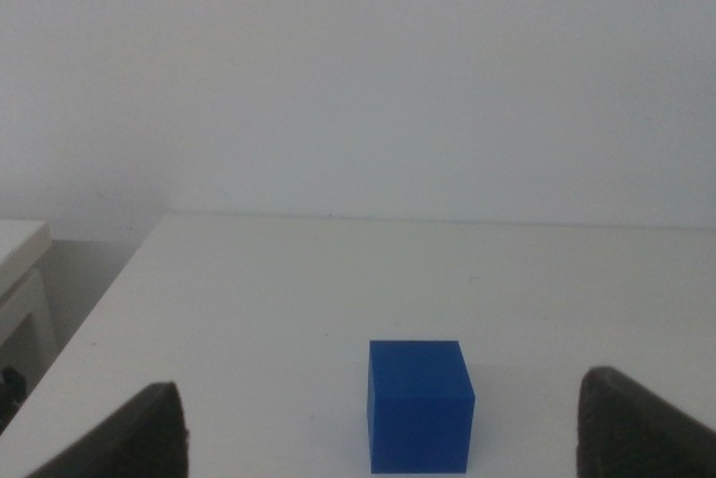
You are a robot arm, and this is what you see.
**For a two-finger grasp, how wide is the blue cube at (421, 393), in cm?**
~5.2 centimetres.

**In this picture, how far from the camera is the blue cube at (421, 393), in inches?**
~12.6 inches.

